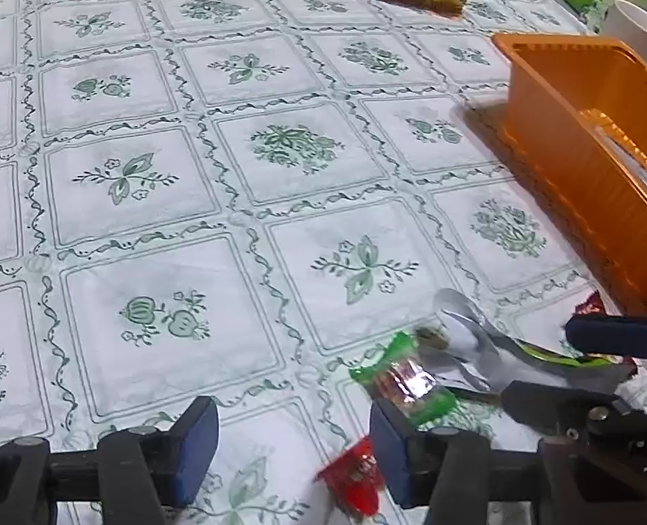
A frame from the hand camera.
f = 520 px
Operator: Compute the depth of the point at (185, 129) in camera coordinates. A rough figure will do.
Robot: Roughly 0.29 metres from the viewpoint.
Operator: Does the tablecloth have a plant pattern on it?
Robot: Yes, it is printed with green leaves and flowers.
Operator: Is the red candy at (355, 474) or is the point at (148, 154) the farther one from the camera?
Robot: The farther one is the point at (148, 154).
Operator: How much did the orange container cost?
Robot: Can't tell from the photo.
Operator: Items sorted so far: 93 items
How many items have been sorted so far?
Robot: 93 items
Operator: What's the camera depth reading for the point at (15, 231)? A rough figure will do.
Robot: Close to 0.22 metres.
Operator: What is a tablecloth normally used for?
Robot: It is used to cover and protect a table.
